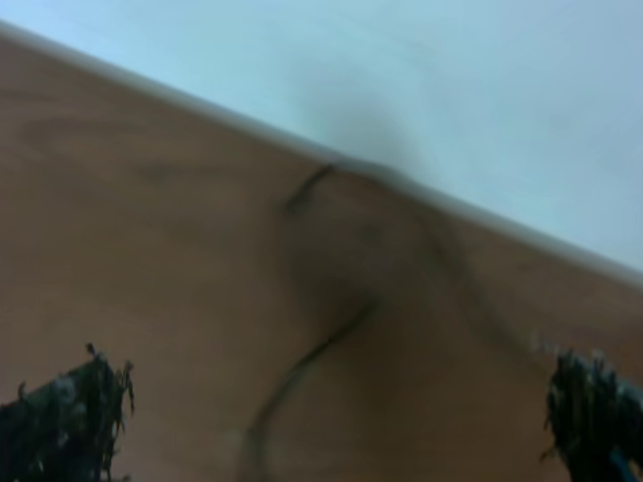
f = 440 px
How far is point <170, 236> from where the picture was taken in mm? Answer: ~397 mm
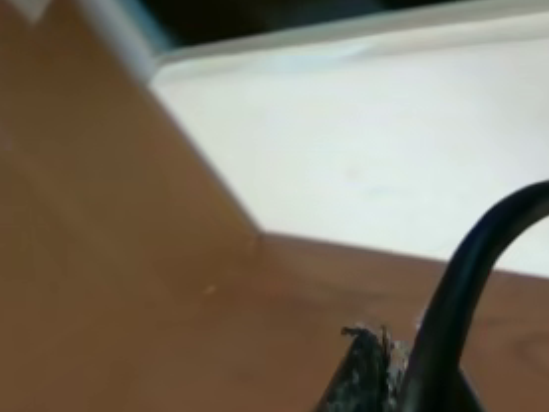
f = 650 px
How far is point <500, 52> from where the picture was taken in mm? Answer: ~576 mm
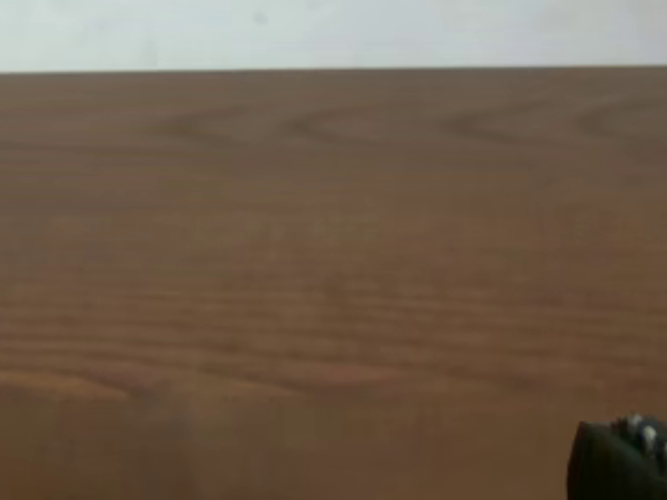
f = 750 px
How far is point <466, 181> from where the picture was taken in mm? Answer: ~481 mm
